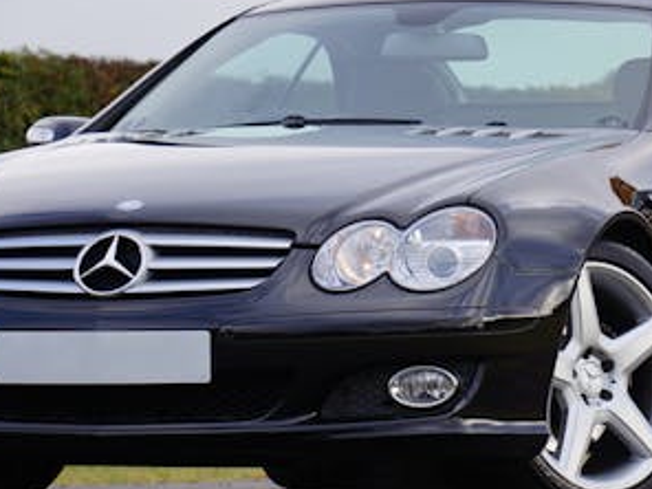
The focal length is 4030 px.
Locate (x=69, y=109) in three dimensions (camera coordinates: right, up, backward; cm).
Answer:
(-209, 110, -3283)

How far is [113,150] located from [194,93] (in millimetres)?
1160

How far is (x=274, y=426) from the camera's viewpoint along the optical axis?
10256 millimetres

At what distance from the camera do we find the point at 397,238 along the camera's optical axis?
1015 centimetres

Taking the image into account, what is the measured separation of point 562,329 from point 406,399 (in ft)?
1.57

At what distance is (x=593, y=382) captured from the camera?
10.9 m

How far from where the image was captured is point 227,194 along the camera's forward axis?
1048cm

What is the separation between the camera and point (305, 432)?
10238 millimetres

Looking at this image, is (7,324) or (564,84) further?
(564,84)

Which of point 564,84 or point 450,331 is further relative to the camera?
point 564,84

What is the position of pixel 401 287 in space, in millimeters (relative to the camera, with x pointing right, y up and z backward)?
(190, -108, -10095)

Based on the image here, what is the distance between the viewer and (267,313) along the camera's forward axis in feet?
32.9

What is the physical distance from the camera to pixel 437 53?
12.4m

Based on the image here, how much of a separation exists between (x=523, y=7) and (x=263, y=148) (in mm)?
1698

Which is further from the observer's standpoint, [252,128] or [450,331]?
[252,128]

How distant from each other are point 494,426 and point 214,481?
734 centimetres

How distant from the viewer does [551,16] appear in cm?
1267

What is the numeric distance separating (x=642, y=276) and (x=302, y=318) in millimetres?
1301

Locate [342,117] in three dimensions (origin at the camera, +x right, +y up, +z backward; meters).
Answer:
(0.05, 0.38, -12.00)

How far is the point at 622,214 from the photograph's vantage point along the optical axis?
10925mm

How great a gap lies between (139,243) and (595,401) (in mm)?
1393
